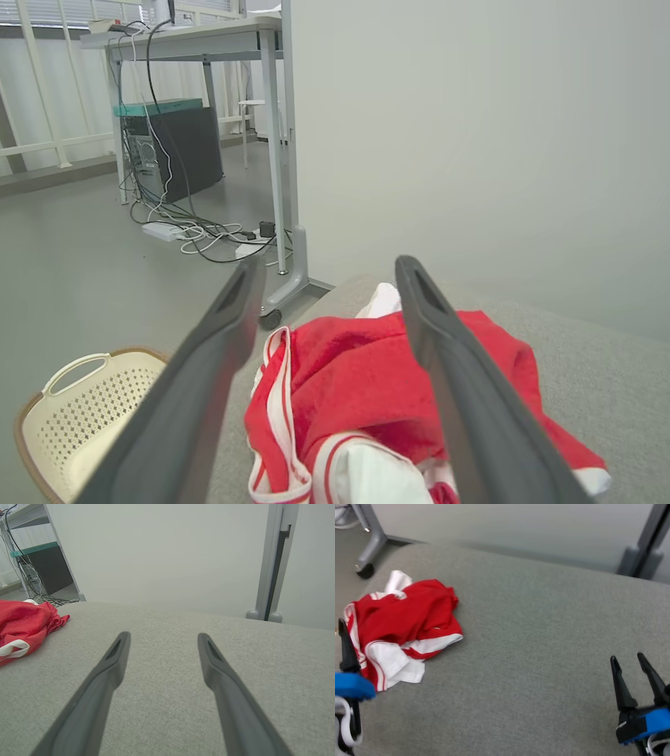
measured depth of the cream perforated laundry basket at x=83, y=412:
0.65 m
distance camera to the spot at x=659, y=389:
0.30 m
the garment at x=354, y=371 depth from viewpoint:
0.23 m
more distant of the spot at x=549, y=65 / the spot at x=474, y=114:
the spot at x=474, y=114
the spot at x=340, y=125 depth from viewpoint:
0.79 m
